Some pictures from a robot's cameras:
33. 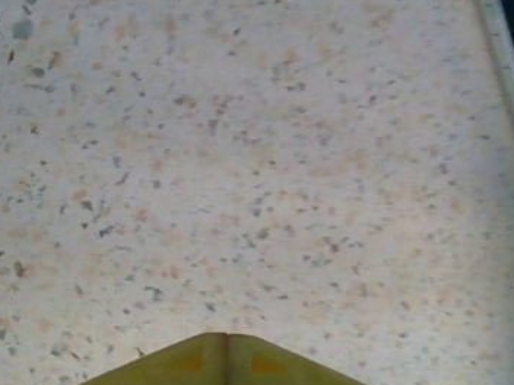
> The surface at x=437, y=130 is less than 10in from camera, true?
yes
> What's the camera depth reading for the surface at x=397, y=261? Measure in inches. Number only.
8.0
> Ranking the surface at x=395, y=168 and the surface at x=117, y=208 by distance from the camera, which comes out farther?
surface at x=395, y=168
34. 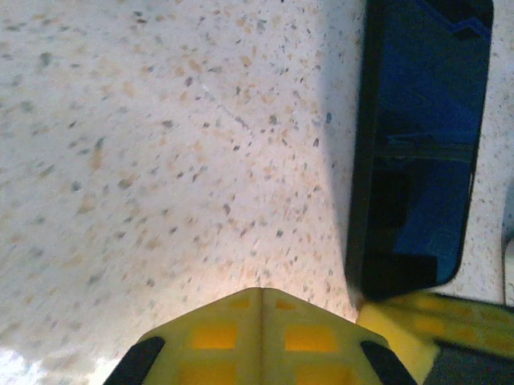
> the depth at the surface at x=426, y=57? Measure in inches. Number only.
5.6
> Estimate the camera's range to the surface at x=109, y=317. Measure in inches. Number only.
4.0
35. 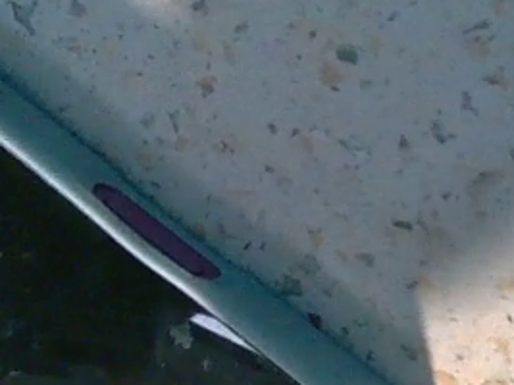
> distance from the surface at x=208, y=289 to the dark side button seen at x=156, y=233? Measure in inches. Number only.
0.4
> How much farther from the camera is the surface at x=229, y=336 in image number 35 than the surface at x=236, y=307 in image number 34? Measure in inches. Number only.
0.9
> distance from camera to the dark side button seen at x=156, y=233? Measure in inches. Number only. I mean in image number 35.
4.2
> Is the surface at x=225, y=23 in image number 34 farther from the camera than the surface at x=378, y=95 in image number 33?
no
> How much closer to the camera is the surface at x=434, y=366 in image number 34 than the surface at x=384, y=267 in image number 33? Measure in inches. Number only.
3.4
